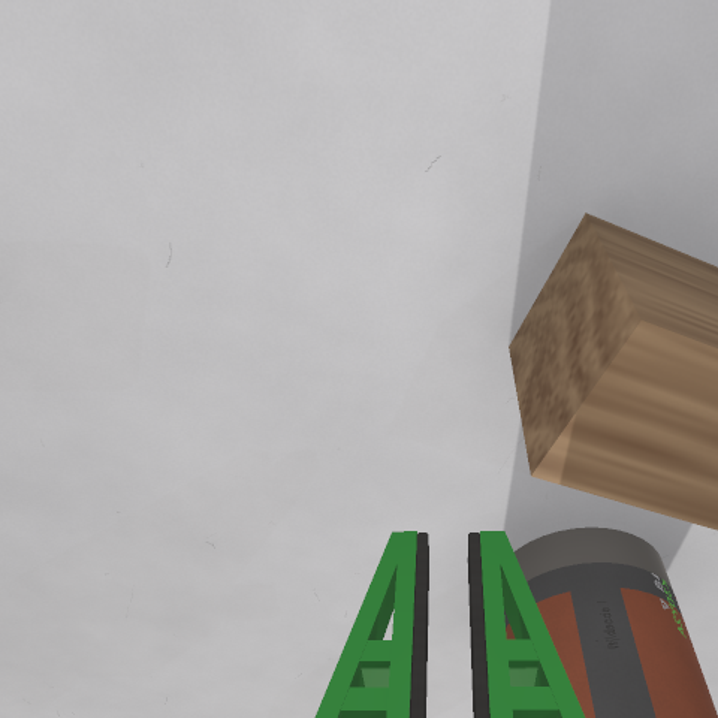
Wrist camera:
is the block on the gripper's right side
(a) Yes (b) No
(a) Yes
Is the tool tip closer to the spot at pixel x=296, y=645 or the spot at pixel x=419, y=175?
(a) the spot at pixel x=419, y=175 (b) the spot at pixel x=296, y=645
(a) the spot at pixel x=419, y=175
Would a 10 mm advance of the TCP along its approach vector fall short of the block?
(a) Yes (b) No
(a) Yes
